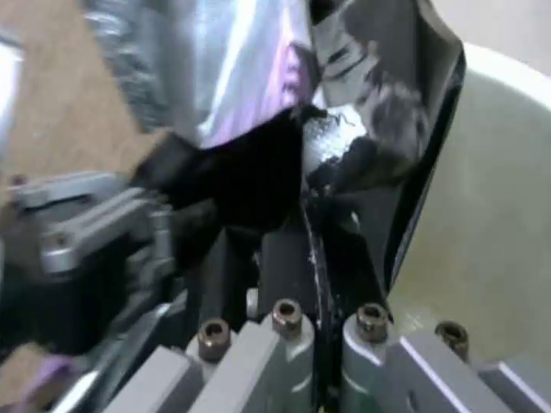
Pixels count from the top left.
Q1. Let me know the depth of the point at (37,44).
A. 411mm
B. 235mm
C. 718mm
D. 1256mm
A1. C.

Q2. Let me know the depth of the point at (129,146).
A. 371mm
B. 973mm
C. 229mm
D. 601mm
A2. D.

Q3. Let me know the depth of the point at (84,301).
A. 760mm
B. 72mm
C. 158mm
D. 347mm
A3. C.

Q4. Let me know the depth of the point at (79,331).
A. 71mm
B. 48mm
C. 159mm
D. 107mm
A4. C.

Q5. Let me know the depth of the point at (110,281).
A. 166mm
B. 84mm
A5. A.

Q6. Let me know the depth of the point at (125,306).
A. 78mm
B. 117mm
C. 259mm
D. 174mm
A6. D.

